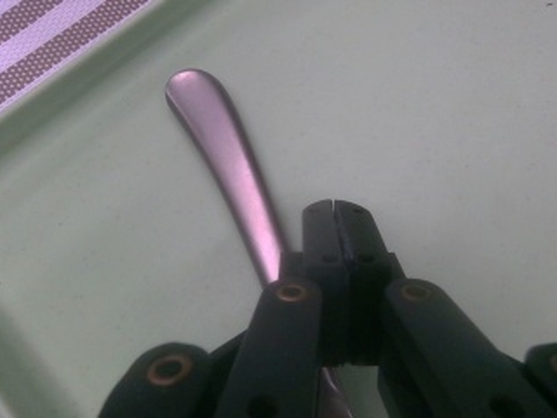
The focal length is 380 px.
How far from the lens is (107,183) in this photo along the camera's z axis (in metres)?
0.12

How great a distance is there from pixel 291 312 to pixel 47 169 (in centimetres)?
10.1

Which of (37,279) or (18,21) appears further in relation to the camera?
(18,21)

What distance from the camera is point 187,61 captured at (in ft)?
0.43

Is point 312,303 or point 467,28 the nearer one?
point 312,303

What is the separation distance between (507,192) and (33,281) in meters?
0.15

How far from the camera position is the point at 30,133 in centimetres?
12.3

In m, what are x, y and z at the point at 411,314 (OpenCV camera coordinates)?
(0.022, 0.018, 0.062)

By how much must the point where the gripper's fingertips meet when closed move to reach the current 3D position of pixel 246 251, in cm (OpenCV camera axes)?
(-2.5, 0.5, 0.2)

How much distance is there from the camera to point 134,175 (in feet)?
0.40

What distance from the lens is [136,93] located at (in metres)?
0.13

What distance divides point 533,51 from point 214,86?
114 millimetres

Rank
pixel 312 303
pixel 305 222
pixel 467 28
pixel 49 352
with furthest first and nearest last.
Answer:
1. pixel 467 28
2. pixel 49 352
3. pixel 305 222
4. pixel 312 303

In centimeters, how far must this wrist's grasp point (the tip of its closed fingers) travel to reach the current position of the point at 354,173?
2.2

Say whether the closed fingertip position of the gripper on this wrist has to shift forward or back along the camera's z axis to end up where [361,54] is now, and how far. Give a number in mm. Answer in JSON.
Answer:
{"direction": "forward", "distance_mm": 19}

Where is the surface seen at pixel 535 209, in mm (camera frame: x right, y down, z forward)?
(81, 0, 115)

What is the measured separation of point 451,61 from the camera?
5.12 inches

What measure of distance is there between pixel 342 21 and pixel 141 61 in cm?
7.2

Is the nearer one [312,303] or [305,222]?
[312,303]

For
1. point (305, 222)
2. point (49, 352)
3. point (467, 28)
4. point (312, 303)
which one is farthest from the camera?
point (467, 28)

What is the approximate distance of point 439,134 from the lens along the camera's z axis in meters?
0.12

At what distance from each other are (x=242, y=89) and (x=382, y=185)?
5.7 cm

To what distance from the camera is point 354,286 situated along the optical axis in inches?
2.87

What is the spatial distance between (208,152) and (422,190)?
69 millimetres

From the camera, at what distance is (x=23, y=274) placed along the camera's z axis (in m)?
0.12

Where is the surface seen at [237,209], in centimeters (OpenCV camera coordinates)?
(-1.2, 0.0, 11.6)

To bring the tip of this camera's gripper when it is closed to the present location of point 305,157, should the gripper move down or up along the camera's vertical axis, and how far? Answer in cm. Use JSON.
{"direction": "up", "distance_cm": 2.4}
